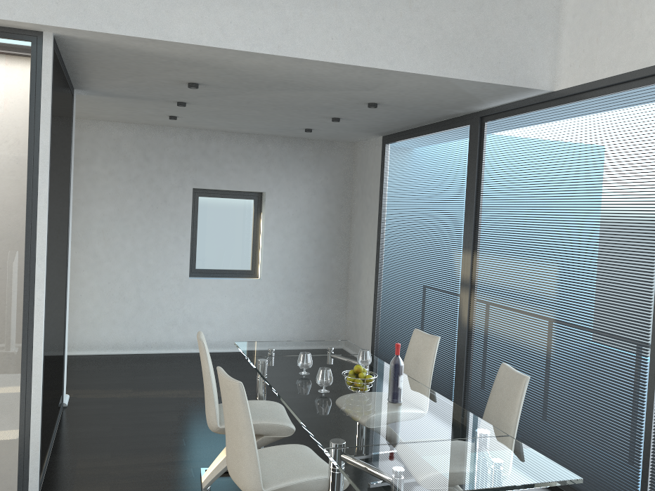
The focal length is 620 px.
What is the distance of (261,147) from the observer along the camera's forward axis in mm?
7702

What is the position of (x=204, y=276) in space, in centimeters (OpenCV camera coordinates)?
(-154, 39, 777)

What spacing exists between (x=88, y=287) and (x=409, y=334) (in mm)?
3701

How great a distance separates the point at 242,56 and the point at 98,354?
4677 mm

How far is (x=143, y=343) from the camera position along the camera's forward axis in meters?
7.39

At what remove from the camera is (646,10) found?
365 cm

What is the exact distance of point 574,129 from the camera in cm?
423

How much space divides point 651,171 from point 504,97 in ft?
4.51

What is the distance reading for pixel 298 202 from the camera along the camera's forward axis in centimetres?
789

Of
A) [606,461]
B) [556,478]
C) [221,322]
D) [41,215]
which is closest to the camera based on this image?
[556,478]

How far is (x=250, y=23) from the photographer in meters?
3.69

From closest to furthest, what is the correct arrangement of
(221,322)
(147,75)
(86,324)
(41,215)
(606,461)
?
(41,215) → (606,461) → (147,75) → (86,324) → (221,322)

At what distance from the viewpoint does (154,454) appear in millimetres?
4406

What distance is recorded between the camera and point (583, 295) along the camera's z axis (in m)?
4.07

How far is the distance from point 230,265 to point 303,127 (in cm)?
212

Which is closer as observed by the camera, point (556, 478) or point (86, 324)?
point (556, 478)

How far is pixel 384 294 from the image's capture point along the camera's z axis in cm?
704

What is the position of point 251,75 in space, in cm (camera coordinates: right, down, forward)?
(-53, -119, 435)

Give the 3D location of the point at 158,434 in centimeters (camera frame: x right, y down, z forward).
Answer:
(-130, 145, 479)

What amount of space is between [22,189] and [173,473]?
2045 millimetres

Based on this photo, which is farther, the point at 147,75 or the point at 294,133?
the point at 294,133

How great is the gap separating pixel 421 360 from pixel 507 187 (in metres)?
1.57

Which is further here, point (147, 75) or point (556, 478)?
point (147, 75)
